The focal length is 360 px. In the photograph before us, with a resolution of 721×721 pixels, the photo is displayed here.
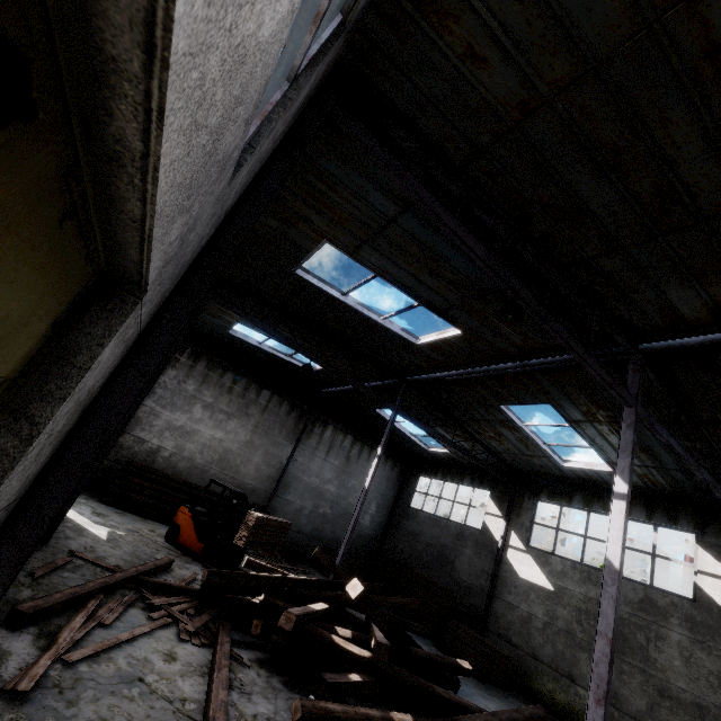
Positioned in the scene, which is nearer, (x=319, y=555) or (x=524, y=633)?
(x=319, y=555)

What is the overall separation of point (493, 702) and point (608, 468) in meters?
8.42

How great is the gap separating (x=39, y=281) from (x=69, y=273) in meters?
0.22

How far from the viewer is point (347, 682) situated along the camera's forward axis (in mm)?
6547

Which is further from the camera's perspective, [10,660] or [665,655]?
[665,655]

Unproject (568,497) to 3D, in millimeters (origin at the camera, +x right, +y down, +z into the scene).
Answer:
(8779, 5781, 15227)

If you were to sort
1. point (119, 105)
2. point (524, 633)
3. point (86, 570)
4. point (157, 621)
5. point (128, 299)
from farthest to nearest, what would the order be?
point (524, 633), point (86, 570), point (157, 621), point (128, 299), point (119, 105)

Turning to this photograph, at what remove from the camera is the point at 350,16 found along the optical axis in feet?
10.2

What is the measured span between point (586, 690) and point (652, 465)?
7.61 metres

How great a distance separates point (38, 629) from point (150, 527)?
8.53 m

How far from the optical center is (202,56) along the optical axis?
85cm

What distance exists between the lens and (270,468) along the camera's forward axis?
762 inches

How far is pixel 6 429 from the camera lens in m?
1.72

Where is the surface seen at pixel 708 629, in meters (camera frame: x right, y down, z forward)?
(10.00, 7.73, 10.38)

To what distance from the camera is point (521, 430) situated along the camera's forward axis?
13.8 meters

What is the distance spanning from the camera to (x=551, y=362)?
9.51 m

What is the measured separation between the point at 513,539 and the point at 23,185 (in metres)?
19.0

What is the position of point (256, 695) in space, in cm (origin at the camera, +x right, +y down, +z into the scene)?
(-177, 568, 611)

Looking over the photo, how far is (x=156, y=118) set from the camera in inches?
34.8

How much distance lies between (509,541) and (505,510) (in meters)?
1.36

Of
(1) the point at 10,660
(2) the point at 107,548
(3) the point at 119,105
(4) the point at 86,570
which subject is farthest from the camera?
(2) the point at 107,548

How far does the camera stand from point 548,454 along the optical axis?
567 inches

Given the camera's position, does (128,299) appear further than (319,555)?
No
